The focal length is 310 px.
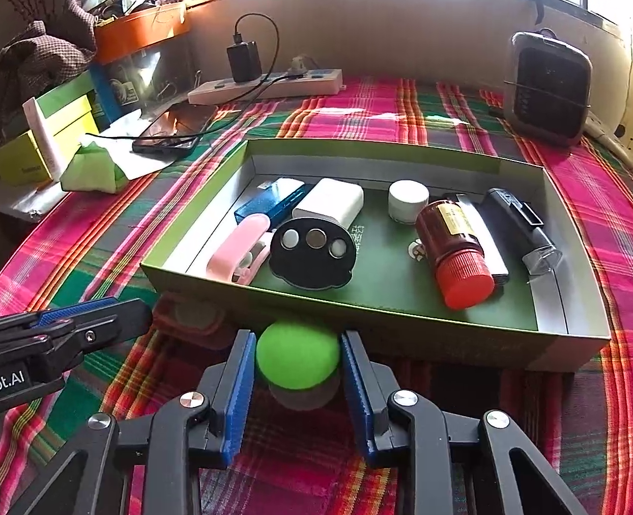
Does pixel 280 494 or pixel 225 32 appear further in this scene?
pixel 225 32

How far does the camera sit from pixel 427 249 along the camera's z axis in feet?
0.541

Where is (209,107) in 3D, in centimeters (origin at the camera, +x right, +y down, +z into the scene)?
(-15.4, -22.2, 40.6)

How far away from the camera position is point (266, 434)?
0.120 meters

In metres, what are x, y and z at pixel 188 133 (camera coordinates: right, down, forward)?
(-0.152, -0.150, 0.333)

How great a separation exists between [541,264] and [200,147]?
1.131 feet

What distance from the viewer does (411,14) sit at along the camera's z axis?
0.400 metres

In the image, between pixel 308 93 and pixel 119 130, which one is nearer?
pixel 119 130

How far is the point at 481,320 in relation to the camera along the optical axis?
14.8 cm

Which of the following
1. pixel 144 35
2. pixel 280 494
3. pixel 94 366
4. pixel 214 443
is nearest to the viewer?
pixel 214 443

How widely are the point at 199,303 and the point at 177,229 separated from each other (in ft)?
0.178

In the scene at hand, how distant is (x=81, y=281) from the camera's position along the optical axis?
19.5cm

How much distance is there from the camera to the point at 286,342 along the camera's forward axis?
4.54 inches

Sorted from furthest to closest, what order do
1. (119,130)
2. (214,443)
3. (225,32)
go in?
(225,32) → (119,130) → (214,443)

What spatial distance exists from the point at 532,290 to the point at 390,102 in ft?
1.053

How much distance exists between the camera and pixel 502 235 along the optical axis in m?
0.180

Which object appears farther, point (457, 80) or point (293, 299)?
point (457, 80)

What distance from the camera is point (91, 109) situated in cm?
42.8

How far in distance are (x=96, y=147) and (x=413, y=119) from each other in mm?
349

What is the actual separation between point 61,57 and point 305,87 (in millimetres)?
429

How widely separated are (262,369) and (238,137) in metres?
0.281

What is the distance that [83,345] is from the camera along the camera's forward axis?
0.321ft

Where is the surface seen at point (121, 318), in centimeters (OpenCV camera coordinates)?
(-8.8, 2.8, 12.1)
